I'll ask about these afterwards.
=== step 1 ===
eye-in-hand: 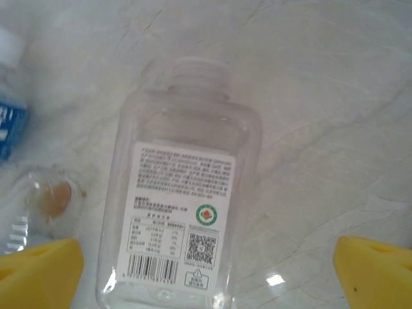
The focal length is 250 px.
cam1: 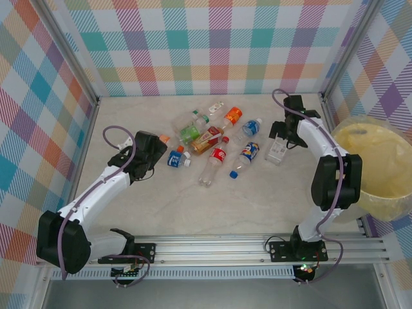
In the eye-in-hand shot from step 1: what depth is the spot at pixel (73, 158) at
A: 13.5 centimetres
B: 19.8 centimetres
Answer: B
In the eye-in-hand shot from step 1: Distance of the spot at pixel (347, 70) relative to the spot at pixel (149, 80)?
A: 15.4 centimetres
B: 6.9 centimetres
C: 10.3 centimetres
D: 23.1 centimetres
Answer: A
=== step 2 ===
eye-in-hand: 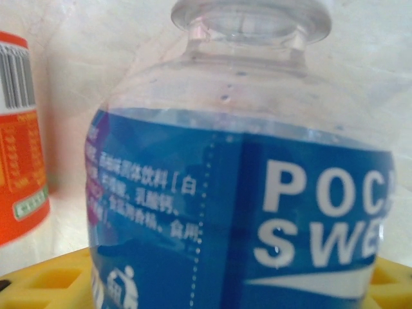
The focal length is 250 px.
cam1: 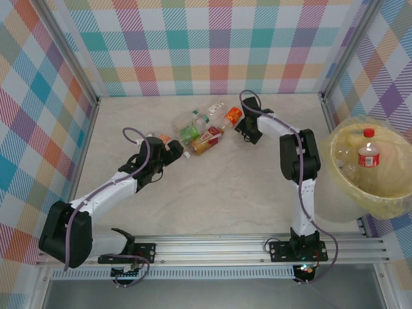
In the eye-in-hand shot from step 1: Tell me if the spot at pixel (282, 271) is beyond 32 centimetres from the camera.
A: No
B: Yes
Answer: A
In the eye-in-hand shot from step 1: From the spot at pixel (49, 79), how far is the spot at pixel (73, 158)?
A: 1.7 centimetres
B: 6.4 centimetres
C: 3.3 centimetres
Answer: B
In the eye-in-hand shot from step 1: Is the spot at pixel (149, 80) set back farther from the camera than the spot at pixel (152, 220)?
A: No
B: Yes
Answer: B
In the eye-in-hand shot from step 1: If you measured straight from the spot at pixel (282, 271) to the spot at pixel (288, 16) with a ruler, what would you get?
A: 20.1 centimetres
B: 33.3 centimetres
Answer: A
